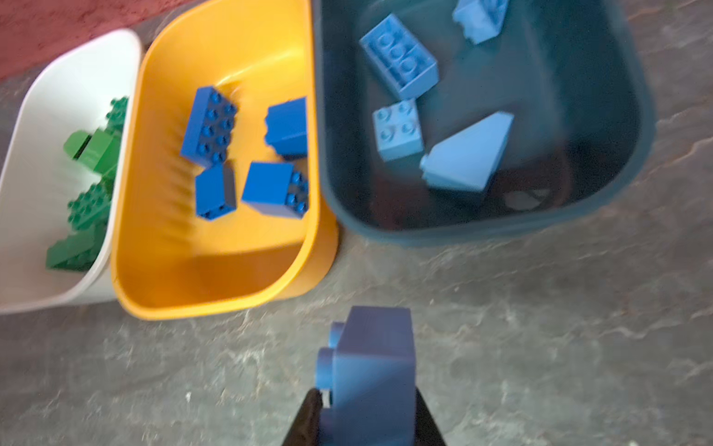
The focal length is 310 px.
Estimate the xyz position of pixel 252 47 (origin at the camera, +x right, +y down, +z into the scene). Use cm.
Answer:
(-10.0, -15.7, 30.2)

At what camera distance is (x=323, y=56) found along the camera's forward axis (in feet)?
0.693

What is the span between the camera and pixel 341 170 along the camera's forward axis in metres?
0.203

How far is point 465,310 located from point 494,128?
10.9 cm

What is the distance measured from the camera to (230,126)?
0.989ft

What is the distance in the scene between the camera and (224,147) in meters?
0.300

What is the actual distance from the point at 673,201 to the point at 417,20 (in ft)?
0.718

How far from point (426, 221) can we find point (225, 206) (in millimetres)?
170

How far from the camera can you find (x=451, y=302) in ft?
0.673

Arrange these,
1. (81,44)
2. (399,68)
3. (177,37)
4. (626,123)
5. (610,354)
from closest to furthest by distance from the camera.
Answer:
(626,123) → (610,354) → (399,68) → (177,37) → (81,44)

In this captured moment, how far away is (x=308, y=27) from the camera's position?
0.222 metres

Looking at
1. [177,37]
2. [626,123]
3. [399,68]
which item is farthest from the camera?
[177,37]

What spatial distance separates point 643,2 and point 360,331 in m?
0.296

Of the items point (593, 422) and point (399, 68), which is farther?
point (399, 68)

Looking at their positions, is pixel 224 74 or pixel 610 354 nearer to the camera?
pixel 610 354

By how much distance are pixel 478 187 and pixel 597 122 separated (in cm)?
7.1

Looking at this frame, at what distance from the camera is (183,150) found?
27.6 cm

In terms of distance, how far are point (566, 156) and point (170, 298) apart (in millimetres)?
288

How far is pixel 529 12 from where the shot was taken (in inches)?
9.28

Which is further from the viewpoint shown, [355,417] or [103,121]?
[103,121]

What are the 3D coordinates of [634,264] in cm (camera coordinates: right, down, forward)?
(16.1, 2.3, 18.0)

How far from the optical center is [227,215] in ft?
0.917

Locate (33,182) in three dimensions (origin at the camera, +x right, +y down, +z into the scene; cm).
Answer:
(-32.8, -3.8, 31.6)
